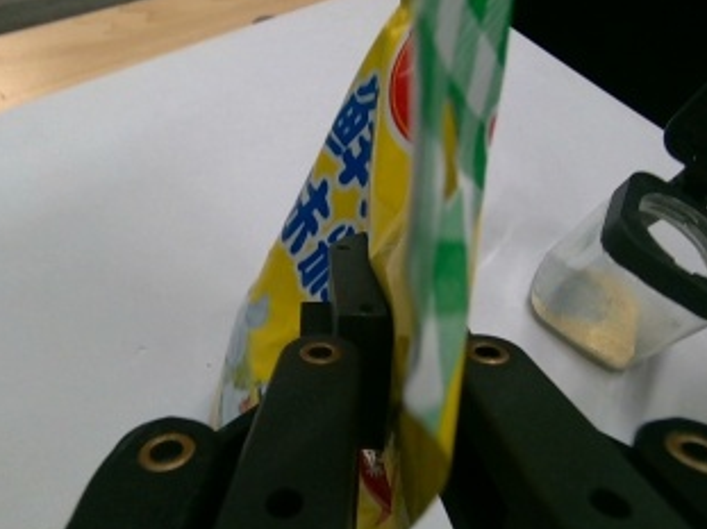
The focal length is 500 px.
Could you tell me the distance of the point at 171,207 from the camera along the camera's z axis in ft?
0.870

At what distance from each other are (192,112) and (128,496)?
0.984ft

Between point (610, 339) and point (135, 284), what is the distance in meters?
0.260

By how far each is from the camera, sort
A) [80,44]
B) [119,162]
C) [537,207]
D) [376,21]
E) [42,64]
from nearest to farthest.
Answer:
[119,162]
[42,64]
[80,44]
[537,207]
[376,21]

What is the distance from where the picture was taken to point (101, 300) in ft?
0.729

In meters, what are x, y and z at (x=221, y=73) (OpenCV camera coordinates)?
(-0.094, -0.135, 0.343)

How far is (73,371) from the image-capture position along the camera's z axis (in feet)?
0.659

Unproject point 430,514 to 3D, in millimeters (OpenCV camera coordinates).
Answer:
(34, 111, 220)

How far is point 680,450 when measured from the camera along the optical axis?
61mm

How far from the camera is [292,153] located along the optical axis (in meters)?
0.321

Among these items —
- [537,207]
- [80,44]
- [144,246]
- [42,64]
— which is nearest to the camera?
[144,246]

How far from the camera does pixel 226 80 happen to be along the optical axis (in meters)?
0.340

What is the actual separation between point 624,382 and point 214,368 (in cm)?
24.3

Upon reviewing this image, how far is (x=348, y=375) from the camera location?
7.1cm

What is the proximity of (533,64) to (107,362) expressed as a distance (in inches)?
18.93

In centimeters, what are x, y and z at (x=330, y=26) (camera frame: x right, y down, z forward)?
(-2.0, -20.6, 42.5)

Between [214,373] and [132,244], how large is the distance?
0.081 meters

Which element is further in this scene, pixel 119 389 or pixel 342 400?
pixel 119 389

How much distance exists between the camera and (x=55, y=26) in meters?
0.326

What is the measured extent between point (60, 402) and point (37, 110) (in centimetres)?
17.8

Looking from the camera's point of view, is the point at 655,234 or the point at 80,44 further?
the point at 80,44

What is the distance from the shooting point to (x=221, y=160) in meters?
0.297

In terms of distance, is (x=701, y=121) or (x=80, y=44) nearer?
(x=701, y=121)
